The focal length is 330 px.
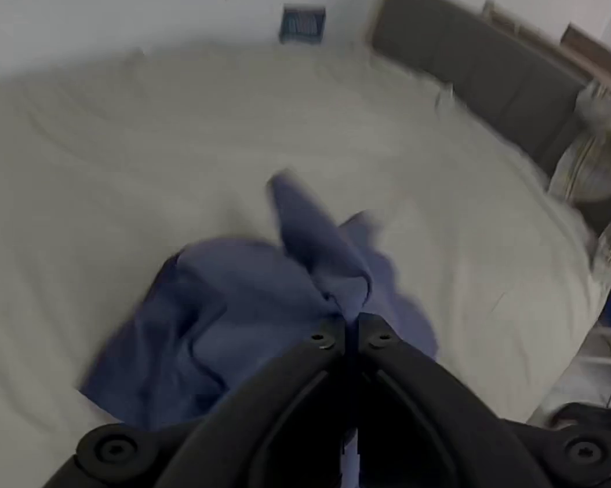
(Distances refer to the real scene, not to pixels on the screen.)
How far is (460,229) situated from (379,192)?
16.4 centimetres

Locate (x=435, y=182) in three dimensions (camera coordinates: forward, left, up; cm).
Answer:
(60.8, -25.5, 11.7)

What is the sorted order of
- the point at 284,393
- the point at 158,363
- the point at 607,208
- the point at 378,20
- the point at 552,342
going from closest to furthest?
the point at 284,393 → the point at 158,363 → the point at 552,342 → the point at 607,208 → the point at 378,20

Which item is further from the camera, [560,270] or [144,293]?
[560,270]

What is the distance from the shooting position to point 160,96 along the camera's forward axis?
0.62 metres

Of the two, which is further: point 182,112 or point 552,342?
point 182,112

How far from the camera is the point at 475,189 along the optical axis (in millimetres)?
613

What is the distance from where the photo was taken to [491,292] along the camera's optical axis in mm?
487

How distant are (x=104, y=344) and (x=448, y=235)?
0.54 meters

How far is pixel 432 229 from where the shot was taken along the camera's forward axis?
0.54 m

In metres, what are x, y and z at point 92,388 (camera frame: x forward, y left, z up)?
(0.292, 0.226, -0.163)

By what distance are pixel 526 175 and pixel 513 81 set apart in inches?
9.78

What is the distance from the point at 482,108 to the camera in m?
0.75

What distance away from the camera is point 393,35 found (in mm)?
919

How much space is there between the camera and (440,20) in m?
0.75

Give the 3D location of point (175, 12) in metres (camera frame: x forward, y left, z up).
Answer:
(0.764, 0.412, 0.653)

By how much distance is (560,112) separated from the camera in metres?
0.57

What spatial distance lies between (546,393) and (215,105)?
0.81 metres

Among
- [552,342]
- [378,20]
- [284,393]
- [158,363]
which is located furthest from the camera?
[378,20]

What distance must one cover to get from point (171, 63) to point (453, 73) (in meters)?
0.78

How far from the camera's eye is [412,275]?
0.48 m

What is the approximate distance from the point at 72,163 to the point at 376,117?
2.085ft
